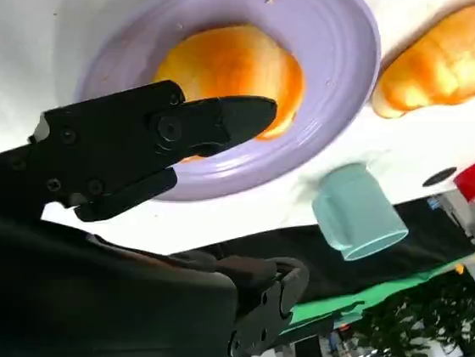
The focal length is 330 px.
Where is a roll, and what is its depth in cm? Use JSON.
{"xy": [226, 75], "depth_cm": 16.1}
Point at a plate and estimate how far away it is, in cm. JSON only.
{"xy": [338, 45], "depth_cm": 20.5}
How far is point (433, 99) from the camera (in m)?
0.243
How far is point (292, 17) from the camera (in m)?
0.180
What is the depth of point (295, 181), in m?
0.384
